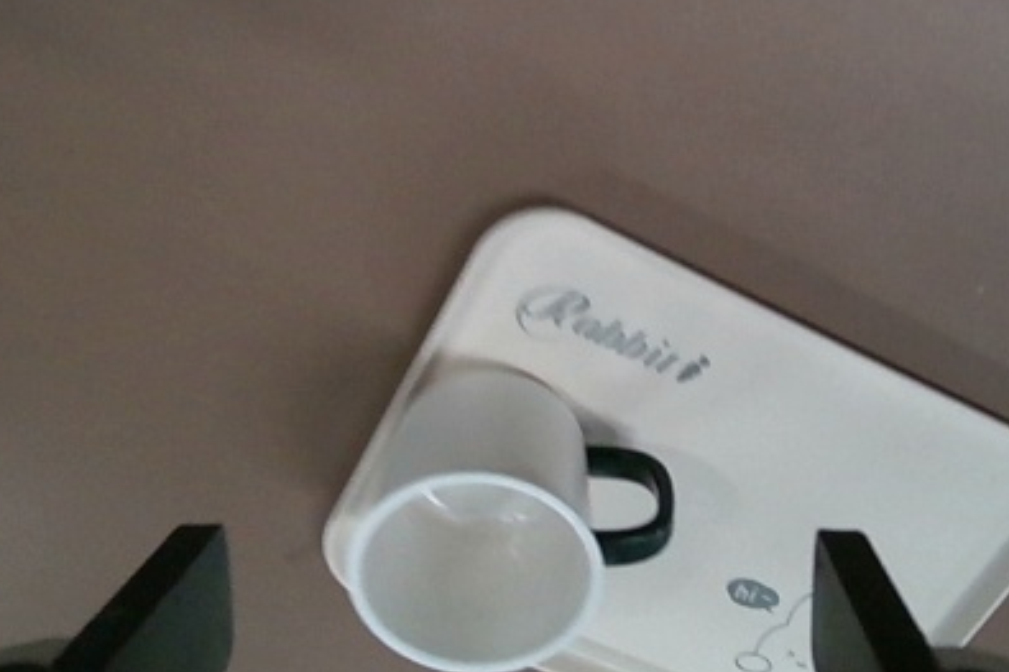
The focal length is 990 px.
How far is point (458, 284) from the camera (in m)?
0.412
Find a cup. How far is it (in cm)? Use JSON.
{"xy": [476, 553], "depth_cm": 42.9}
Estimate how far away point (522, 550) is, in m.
0.426
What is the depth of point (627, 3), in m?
0.383
